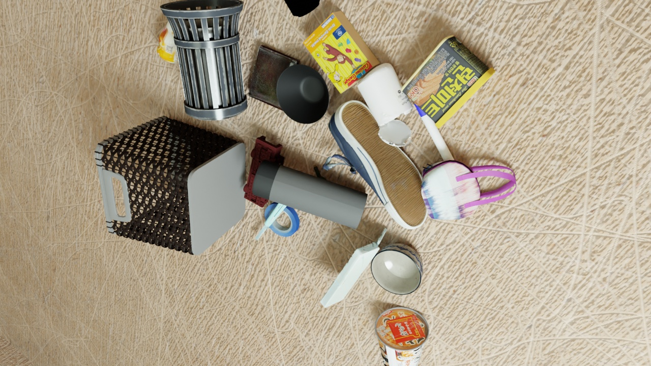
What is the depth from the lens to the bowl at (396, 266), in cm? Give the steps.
Opposite edges: (370, 269), (422, 269)
Actual span parallel to the image plane ≈ 11.6 cm
Span in the image = 422 - 370 = 52 px
Focal length ≈ 470 px
Depth = focal length · actual span / span in the image = 470 · 11.6 / 52 = 104.8 cm
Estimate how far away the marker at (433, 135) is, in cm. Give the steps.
Opposite edges: (418, 106), (447, 160)
Actual span parallel to the image plane ≈ 12.1 cm
Span in the image = √((447 - 418)² + (160 - 106)²) = 61 px
Depth = focal length · actual span / span in the image = 470 · 12.1 / 61 = 93.2 cm
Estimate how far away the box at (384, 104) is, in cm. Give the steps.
Opposite edges: (372, 69), (406, 144)
Actual span parallel to the image plane ≈ 16.0 cm
Span in the image = √((406 - 372)² + (144 - 69)²) = 82 px
Depth = focal length · actual span / span in the image = 470 · 16.0 / 82 = 91.7 cm
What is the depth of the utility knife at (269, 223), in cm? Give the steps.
Opposite edges: (282, 204), (255, 240)
Actual span parallel to the image plane ≈ 11.3 cm
Span in the image = √((282 - 255)² + (240 - 204)²) = 45 px
Depth = focal length · actual span / span in the image = 470 · 11.3 / 45 = 118.0 cm
